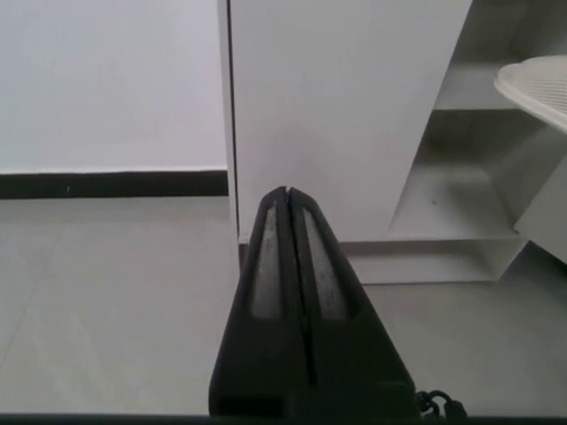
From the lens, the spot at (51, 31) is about 66.3 cm away.
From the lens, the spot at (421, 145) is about 87.2 cm away.
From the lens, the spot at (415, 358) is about 70.5 cm away.
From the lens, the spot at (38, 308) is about 69.6 cm away.
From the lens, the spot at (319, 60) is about 46.6 cm away.
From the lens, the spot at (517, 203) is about 72.0 cm away.
